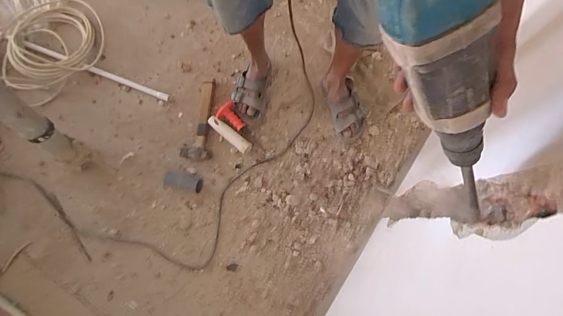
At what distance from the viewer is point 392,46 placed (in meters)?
0.266

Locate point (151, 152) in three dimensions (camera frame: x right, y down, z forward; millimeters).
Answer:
(-455, -20, 1063)

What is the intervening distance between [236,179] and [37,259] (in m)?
0.694

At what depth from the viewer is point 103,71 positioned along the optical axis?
111.0 centimetres

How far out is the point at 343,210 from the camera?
3.231 ft

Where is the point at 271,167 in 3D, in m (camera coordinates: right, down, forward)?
(-0.033, 0.033, 1.037)

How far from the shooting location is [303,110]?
1.089m

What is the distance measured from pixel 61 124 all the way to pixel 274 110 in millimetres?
755

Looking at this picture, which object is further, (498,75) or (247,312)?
(247,312)

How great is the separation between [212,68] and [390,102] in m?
0.660

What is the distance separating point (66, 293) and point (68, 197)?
0.303 meters

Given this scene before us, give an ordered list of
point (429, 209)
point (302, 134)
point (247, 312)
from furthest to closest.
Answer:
point (302, 134)
point (247, 312)
point (429, 209)

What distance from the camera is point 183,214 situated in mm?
1013

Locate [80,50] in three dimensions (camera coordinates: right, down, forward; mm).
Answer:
(-751, -404, 1134)

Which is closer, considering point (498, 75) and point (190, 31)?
point (498, 75)

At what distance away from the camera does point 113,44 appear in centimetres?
114.6

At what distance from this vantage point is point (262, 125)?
3.501 feet

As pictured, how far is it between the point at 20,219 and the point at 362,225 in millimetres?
1148

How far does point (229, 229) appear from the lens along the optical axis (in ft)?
3.280

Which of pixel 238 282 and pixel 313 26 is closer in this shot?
pixel 238 282

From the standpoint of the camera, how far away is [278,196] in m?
1.015

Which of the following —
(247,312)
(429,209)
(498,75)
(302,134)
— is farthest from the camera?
(302,134)

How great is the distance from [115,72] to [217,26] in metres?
0.414
